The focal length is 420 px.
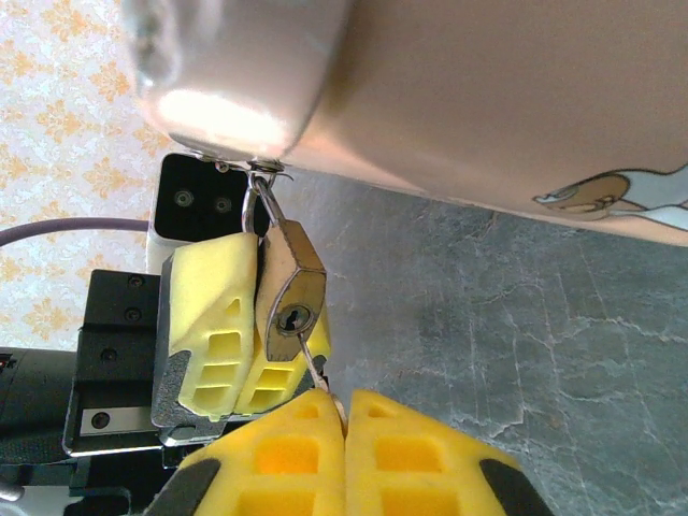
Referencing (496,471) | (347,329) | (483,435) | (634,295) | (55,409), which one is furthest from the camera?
(347,329)

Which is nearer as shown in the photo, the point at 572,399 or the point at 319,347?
the point at 572,399

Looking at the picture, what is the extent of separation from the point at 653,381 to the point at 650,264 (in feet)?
0.084

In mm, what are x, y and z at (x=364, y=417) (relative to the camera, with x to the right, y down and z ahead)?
(3, 30, 77)

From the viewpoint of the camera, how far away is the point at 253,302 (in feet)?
0.392

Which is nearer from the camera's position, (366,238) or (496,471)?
(496,471)

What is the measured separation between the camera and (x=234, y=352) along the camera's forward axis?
4.88 inches

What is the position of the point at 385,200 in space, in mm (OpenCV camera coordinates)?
(20, -29, 223)

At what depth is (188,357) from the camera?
12.0cm

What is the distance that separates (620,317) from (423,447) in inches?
2.43

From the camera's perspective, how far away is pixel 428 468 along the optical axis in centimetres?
7.3

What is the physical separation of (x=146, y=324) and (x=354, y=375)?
0.407 ft

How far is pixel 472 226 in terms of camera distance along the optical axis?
154 mm

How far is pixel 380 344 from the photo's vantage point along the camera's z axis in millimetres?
218

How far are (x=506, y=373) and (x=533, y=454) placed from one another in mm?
24

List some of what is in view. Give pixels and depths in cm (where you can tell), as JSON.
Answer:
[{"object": "brass padlock", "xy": [288, 290], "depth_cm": 10.4}, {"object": "thin silvery key", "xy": [319, 382]}]

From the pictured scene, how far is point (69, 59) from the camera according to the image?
23.45 inches

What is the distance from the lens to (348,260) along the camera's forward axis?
0.267 metres
